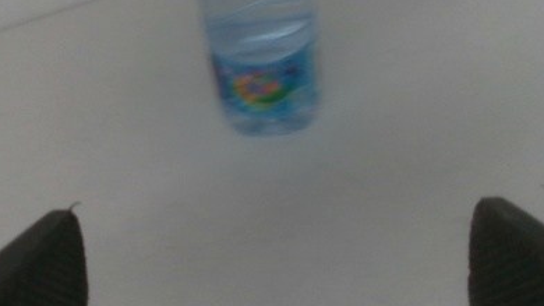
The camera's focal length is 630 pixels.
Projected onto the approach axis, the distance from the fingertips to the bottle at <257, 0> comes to 22.2cm.
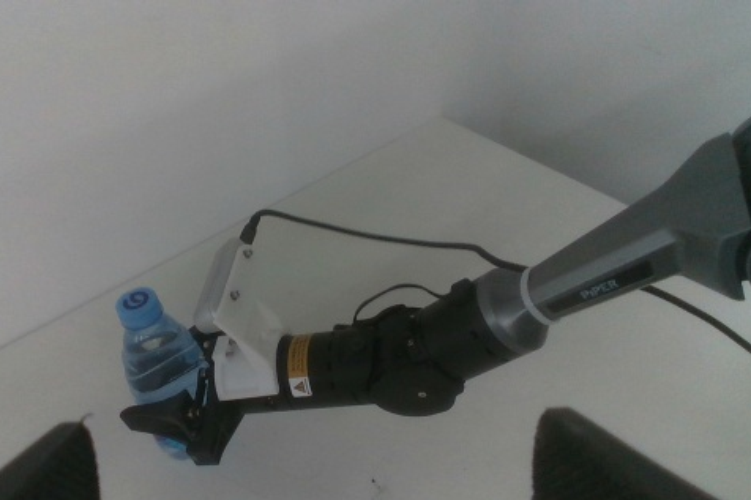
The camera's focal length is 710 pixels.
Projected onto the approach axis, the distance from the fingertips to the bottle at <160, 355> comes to 36.5cm.
